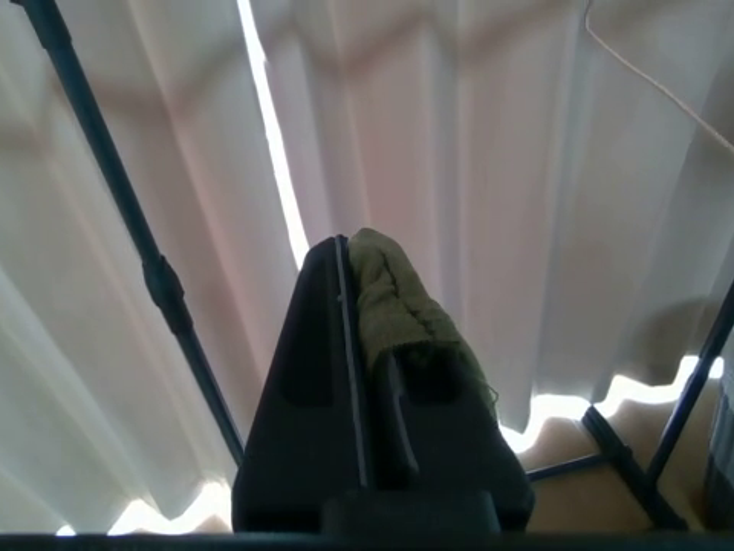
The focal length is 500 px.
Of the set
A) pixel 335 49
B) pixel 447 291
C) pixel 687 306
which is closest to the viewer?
pixel 335 49

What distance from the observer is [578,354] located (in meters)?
1.132

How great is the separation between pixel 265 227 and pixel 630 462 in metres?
0.961

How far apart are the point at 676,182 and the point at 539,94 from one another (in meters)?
0.337

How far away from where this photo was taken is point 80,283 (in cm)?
69.5

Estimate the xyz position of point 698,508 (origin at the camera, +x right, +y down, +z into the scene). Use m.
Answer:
(0.657, 0.467, 1.067)

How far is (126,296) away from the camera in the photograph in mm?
746

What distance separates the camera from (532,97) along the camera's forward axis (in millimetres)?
708

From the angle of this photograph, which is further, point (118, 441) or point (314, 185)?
point (118, 441)

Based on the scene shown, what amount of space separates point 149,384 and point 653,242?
94.4 centimetres

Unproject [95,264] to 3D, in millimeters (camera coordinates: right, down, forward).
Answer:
(-399, -17, 693)

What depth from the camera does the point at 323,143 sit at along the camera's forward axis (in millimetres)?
640

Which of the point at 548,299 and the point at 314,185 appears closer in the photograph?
the point at 314,185

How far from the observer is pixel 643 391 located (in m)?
1.271

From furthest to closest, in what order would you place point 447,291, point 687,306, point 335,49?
point 687,306 > point 447,291 > point 335,49

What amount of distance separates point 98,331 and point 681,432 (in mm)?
1029

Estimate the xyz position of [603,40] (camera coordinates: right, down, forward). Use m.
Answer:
(0.312, -0.314, 0.700)

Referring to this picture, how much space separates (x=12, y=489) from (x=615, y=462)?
50.30 inches

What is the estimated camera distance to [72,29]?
0.490m

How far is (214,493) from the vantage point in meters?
1.152

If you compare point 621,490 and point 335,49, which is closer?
point 335,49

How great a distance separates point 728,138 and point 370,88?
60.2cm

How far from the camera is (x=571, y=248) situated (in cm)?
92.9
